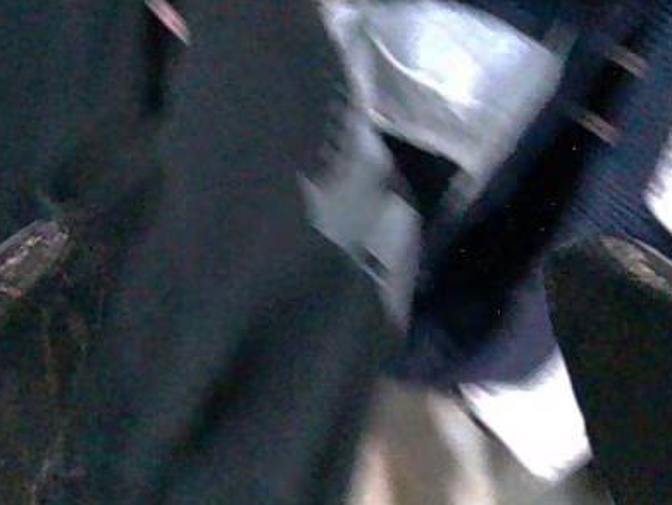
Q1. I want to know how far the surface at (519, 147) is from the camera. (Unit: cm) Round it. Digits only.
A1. 36

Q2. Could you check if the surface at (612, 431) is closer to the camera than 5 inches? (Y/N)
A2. Y

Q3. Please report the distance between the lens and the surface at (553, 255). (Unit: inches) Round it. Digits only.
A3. 4

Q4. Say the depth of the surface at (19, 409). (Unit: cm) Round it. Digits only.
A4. 7

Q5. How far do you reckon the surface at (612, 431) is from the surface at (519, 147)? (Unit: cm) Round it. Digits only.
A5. 29

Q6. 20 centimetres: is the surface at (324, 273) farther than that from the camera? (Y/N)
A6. Y

